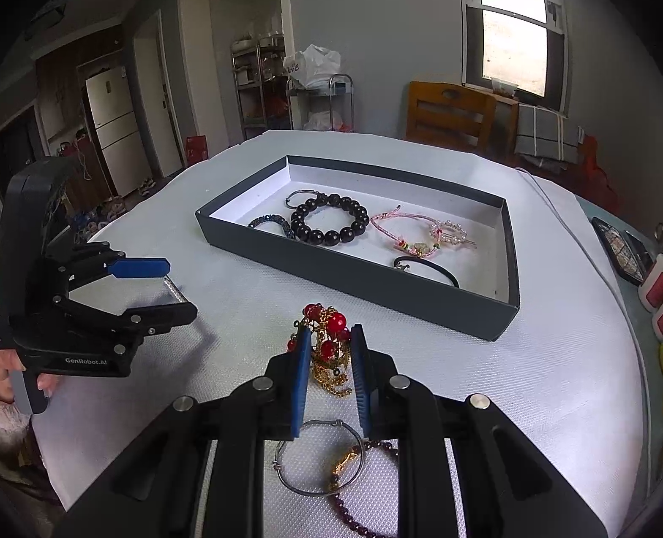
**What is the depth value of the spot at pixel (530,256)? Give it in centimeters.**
22.7 cm, roughly.

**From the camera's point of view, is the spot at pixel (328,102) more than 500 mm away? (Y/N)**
Y.

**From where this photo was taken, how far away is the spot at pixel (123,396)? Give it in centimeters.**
13.4 cm, roughly.

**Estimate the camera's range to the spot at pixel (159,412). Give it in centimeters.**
Close to 13.0 cm.

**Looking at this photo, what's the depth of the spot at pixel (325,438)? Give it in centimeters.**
Around 12.5 cm.

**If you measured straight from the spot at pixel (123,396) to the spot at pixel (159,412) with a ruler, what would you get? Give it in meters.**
Around 0.042 m, point to point.

